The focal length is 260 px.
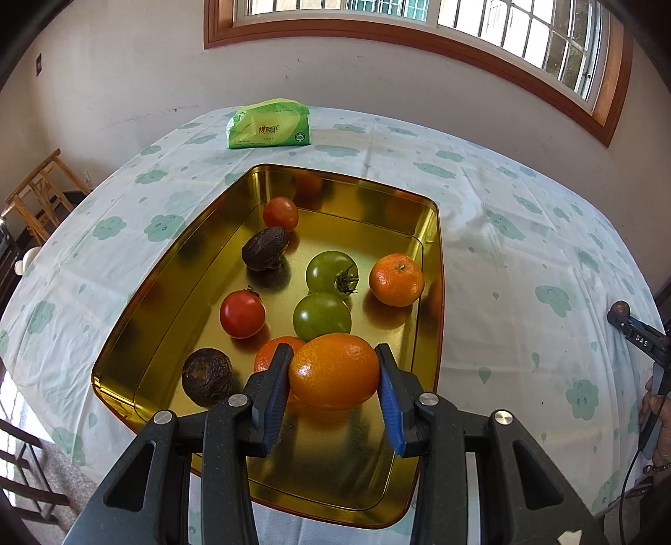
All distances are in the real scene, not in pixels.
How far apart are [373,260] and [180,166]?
33.6 cm

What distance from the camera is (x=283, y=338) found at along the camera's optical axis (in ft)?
0.472

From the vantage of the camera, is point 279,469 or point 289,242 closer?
point 279,469

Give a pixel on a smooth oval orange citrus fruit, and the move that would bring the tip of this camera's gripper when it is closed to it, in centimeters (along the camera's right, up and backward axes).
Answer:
[334,371], offset (0.1, 0.3, 3.9)

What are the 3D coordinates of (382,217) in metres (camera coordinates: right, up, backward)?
(0.046, 0.064, -0.237)

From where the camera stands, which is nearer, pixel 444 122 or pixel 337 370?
pixel 337 370

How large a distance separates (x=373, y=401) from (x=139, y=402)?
161 mm

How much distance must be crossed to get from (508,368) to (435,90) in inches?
31.66

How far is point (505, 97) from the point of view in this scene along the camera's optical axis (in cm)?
51.5

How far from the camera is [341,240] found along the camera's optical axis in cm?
23.4

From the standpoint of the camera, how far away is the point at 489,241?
26.1 centimetres

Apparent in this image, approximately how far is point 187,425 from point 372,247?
202 millimetres

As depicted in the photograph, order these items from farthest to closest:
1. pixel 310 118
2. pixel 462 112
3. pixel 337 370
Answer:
pixel 462 112, pixel 310 118, pixel 337 370

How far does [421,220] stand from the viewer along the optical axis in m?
0.223

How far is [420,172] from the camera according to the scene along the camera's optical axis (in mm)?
346

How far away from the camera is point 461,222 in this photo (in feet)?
0.902

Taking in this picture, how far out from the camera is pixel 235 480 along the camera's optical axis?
0.043 meters

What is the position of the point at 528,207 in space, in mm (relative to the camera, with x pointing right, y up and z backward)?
(335, 134, -339)
